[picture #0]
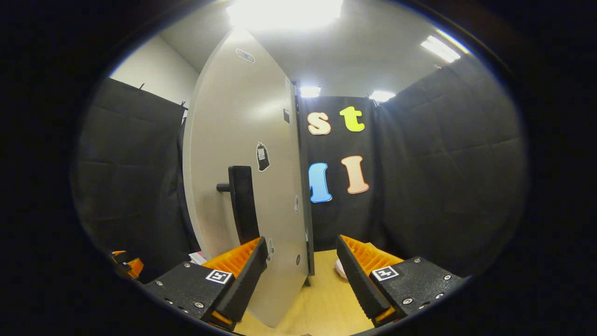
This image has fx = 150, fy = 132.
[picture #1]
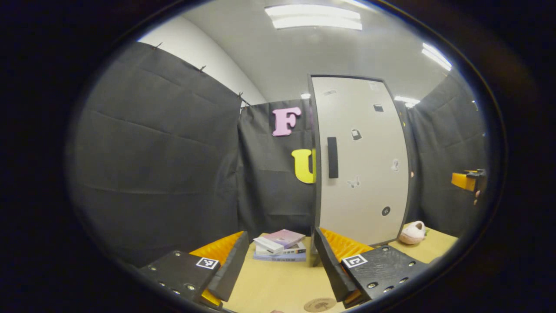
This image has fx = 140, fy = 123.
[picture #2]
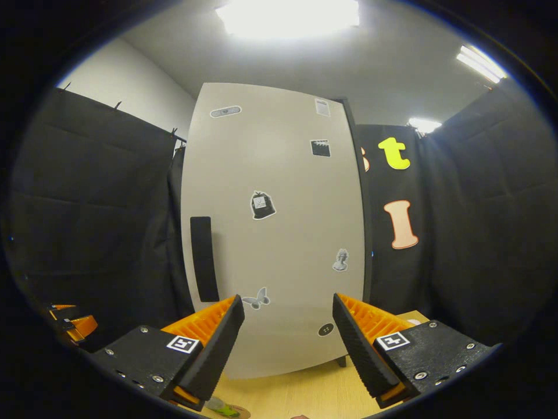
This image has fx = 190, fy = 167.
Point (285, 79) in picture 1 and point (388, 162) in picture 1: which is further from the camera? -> Point (285, 79) in picture 1.
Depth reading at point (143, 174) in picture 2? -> 100.5 cm.
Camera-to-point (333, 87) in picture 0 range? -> 219.8 cm.
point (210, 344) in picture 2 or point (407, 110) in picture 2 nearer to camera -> Point (210, 344) in picture 2.
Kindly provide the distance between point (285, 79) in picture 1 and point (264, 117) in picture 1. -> 189.6 cm.
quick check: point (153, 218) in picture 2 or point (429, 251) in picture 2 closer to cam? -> Point (429, 251) in picture 2.
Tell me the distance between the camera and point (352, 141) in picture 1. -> 44.7 cm.
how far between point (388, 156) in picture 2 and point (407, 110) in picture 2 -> 176.7 cm.
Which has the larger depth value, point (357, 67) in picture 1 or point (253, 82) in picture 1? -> Point (253, 82) in picture 1.
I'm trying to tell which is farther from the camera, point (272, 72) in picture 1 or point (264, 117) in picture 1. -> Point (272, 72) in picture 1.
